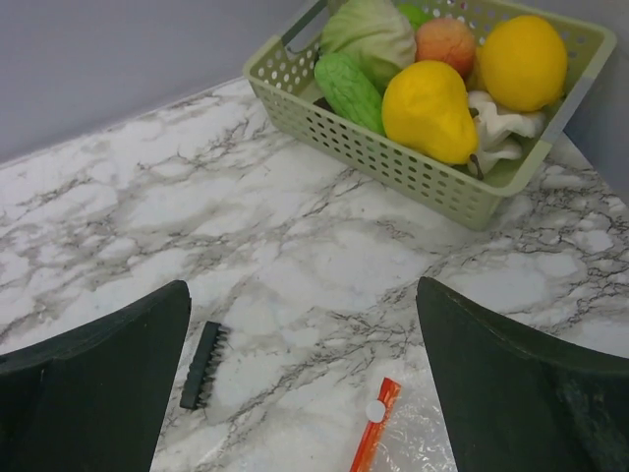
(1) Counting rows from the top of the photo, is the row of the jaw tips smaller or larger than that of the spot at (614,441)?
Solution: The row number is smaller for the jaw tips.
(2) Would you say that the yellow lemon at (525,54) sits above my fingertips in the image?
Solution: Yes.
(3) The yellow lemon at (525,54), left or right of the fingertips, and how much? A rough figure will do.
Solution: 184 mm right to line up with the yellow lemon at (525,54).
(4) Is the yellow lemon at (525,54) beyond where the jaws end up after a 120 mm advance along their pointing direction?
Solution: Yes
